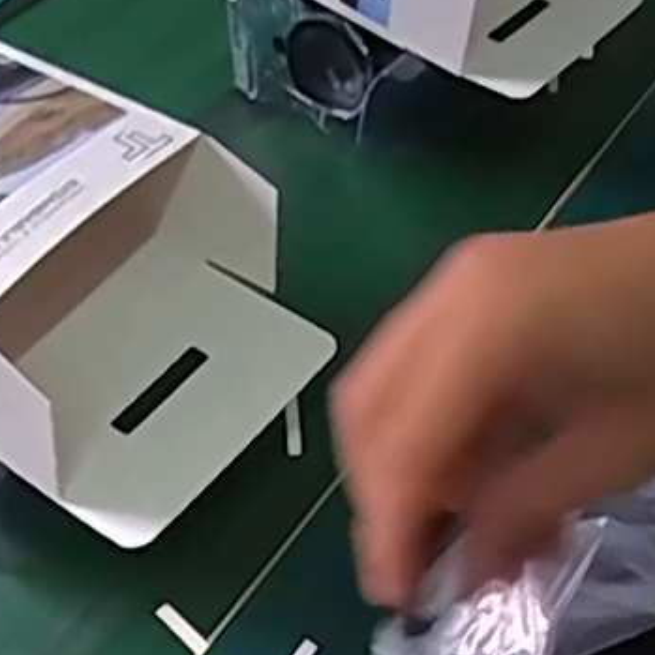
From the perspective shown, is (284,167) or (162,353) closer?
(162,353)

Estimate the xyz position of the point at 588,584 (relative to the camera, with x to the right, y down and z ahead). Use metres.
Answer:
(0.091, 0.090, 0.382)

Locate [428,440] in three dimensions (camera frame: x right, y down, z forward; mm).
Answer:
(24, 27, 263)

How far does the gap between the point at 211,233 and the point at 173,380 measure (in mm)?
72

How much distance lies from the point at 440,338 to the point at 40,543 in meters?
0.305

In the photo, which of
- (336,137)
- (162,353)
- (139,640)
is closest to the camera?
(139,640)

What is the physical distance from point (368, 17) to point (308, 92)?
62mm

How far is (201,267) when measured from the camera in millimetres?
534

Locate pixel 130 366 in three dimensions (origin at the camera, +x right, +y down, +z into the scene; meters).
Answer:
(-0.093, 0.019, 0.541)

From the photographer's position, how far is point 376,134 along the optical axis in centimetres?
67.2

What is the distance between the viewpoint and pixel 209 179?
19.88 inches

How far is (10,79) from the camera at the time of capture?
522 mm

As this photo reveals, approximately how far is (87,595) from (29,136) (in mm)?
200

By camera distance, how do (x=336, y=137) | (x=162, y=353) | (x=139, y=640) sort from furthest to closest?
(x=336, y=137) > (x=162, y=353) > (x=139, y=640)

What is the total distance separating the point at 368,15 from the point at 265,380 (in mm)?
259

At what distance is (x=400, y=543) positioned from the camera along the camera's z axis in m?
0.273

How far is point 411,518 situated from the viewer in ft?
0.884

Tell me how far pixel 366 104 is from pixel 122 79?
0.196 metres

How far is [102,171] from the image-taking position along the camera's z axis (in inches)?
18.53

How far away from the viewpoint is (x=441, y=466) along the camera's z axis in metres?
0.264

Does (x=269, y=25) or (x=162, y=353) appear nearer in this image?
(x=162, y=353)

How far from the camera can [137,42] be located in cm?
77.0

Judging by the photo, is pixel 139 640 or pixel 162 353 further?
pixel 162 353
